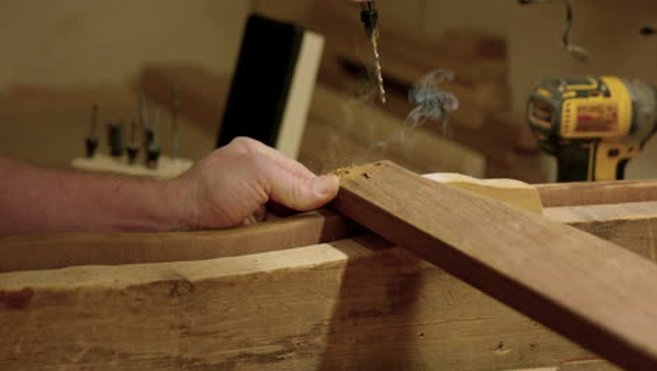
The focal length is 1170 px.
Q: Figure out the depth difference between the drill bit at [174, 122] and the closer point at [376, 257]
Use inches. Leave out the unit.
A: 23.5
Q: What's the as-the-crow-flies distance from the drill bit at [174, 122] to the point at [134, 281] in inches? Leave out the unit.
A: 25.5
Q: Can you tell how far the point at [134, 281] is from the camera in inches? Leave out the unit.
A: 28.0
